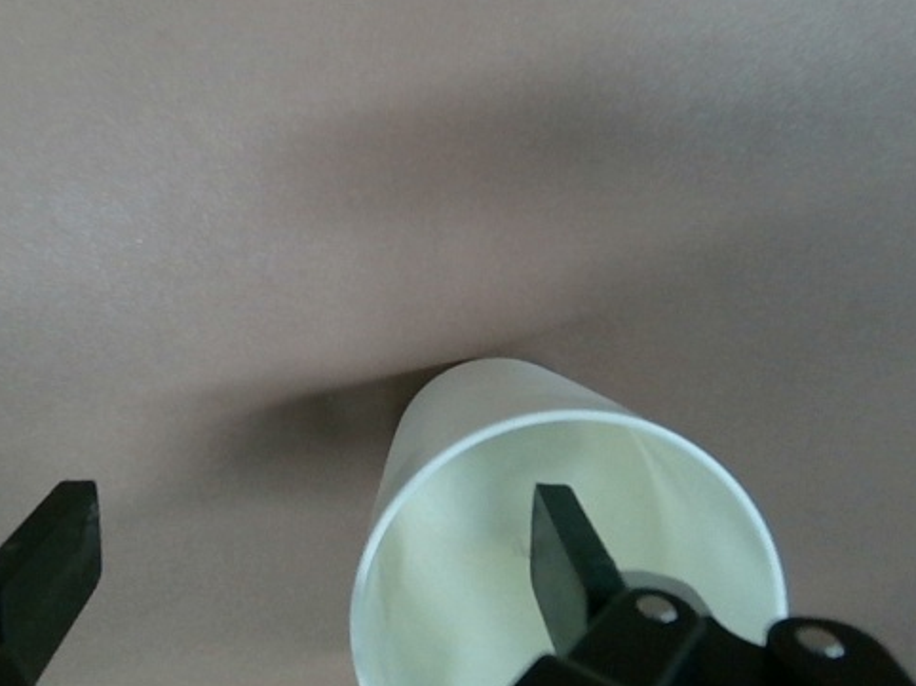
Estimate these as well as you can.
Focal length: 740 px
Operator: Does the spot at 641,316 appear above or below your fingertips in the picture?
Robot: In the picture, the spot at 641,316 is above the fingertips.
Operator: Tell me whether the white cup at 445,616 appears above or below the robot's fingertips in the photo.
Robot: The white cup at 445,616 appears below the robot's fingertips in the photo.
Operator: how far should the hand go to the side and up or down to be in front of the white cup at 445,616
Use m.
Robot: Relative to where the gripper currently aims, the white cup at 445,616 lies 0.031 meters to the right and 0.028 meters down.
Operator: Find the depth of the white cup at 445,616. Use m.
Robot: From the lens, the white cup at 445,616 is about 0.177 meters away.
